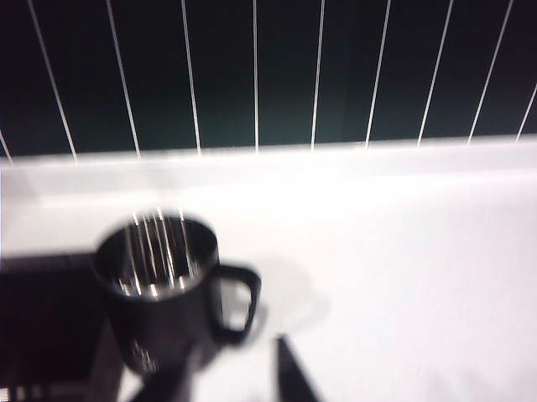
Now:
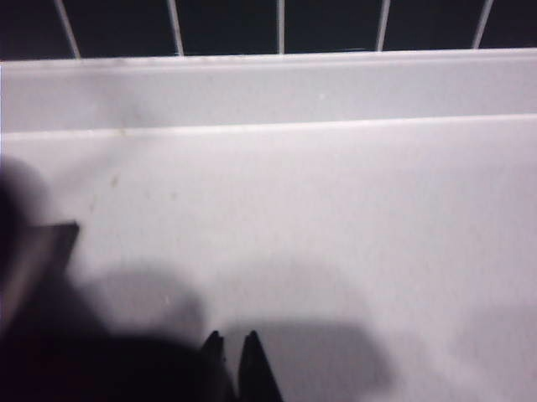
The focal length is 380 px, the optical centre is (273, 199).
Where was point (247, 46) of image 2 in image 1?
[237, 142]
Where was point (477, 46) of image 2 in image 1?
[367, 139]
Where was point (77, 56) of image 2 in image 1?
[138, 149]
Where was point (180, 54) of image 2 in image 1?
[198, 146]
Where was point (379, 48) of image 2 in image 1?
[312, 142]
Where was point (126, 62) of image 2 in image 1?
[167, 152]
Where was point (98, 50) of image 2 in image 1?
[151, 146]
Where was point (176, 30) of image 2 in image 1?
[197, 134]
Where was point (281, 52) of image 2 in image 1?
[257, 145]
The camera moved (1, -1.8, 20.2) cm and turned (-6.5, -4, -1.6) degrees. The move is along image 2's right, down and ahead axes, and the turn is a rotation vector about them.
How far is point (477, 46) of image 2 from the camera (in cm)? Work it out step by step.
Same point in image 1: (367, 139)
Lens distortion: small
Without the rotation = (367, 139) rotated by (6.5, 4, 1.6) degrees = (401, 95)
Parallax in x = 401 - 477 = -76 px
Pixels from centre = 401 - 273 = 128 px
Depth = (focal length * move right - pixels from centre * move ahead) / parallax = (380 * 1 - 128 * 20.2) / (-76) = (380 - 2585.6) / (-76) = -2205.6 / (-76) = 29.0 cm
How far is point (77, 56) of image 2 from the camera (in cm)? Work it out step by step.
Same point in image 1: (138, 149)
Lens distortion: small
Without the rotation = (138, 149) rotated by (6.5, 4, 1.6) degrees = (167, 102)
Parallax in x = 167 - 77 = 90 px
Pixels from centre = 167 - 273 = -106 px
Depth = (focal length * move right - pixels from centre * move ahead) / parallax = (380 * 1 - (-106) * 20.2) / 90 = (380 - (-2141.2)) / 90 = 2521.2 / 90 = 28.0 cm
